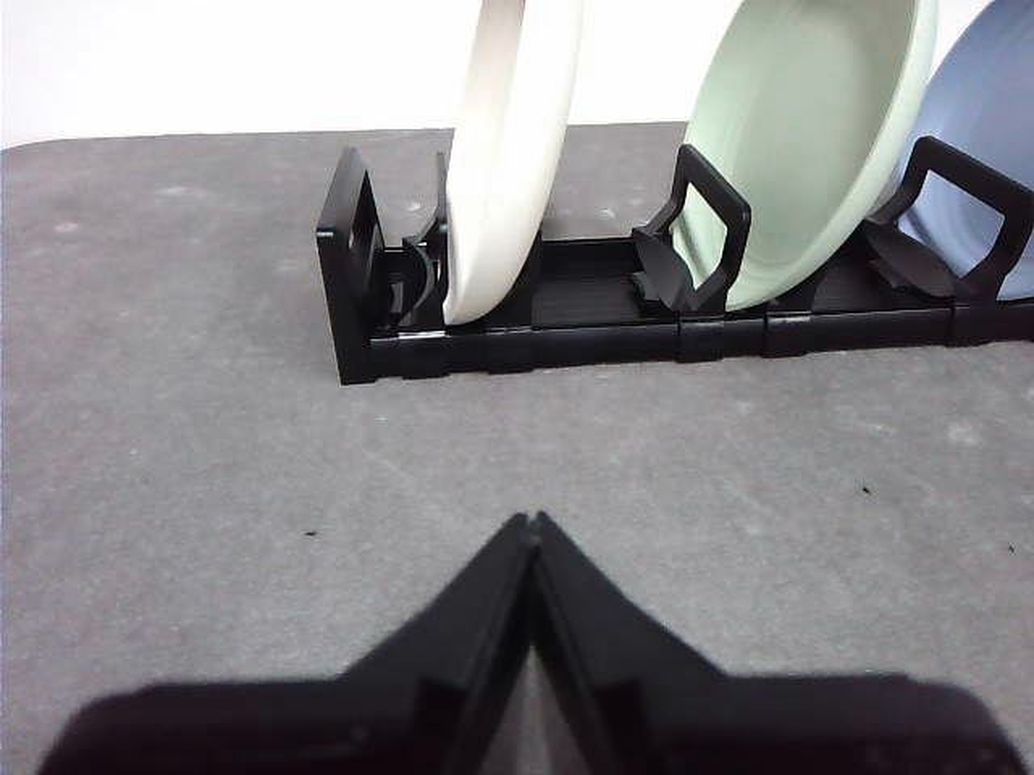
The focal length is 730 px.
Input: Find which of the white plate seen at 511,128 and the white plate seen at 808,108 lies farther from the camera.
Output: white plate seen at 808,108
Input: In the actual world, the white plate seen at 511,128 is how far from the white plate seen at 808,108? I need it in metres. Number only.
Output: 0.190
